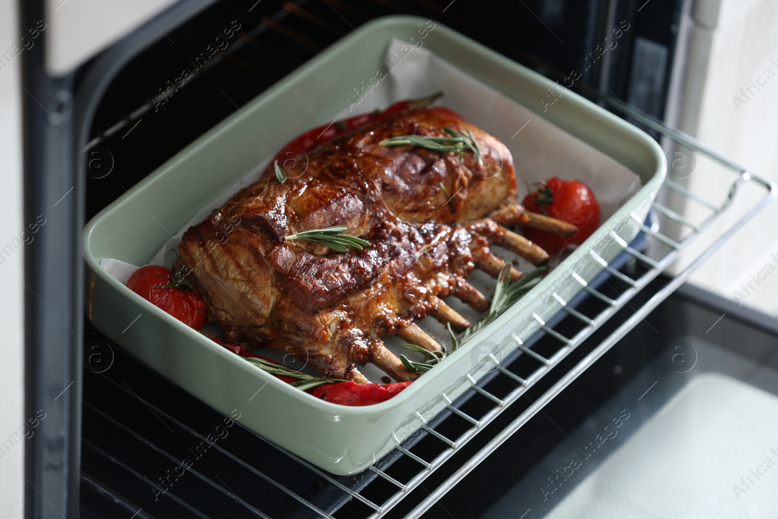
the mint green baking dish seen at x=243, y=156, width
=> 20.6 cm.
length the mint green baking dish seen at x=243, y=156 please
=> 31.6 cm.
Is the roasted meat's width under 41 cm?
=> Yep.
